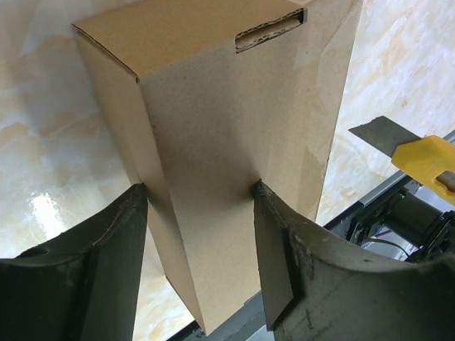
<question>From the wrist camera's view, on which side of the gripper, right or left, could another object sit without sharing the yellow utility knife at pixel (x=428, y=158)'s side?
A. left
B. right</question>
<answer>A</answer>
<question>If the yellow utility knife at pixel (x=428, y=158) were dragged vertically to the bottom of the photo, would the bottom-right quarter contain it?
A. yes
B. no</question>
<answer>A</answer>
